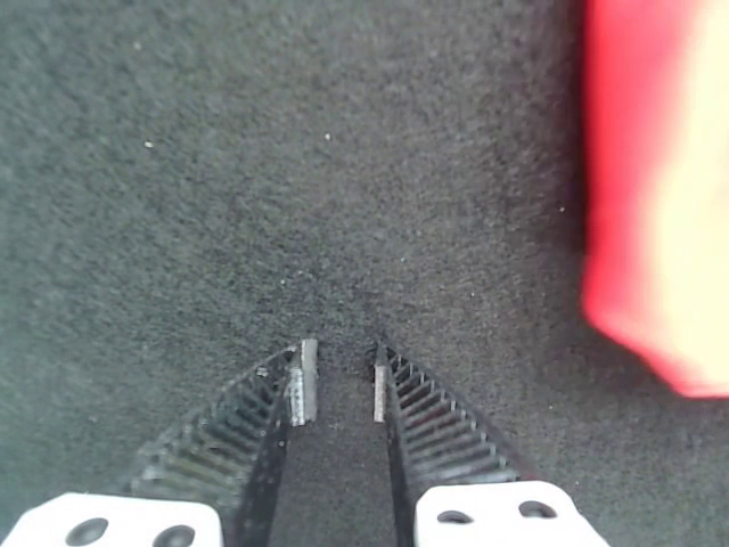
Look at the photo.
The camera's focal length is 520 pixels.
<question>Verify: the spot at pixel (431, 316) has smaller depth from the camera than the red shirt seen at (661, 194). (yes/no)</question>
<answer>no</answer>
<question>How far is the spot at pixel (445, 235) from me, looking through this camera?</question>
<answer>around 14.5 cm</answer>
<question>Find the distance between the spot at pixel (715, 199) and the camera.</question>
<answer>around 12.1 cm</answer>
